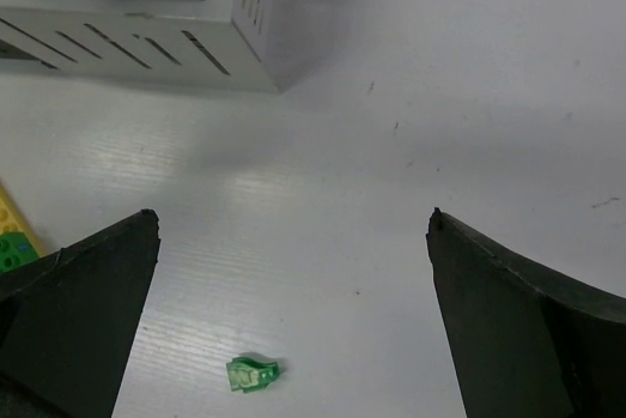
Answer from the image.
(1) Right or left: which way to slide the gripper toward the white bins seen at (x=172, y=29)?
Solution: left
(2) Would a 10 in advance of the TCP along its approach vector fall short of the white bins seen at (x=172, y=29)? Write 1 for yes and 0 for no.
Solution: 0
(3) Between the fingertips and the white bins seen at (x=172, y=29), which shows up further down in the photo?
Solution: the fingertips
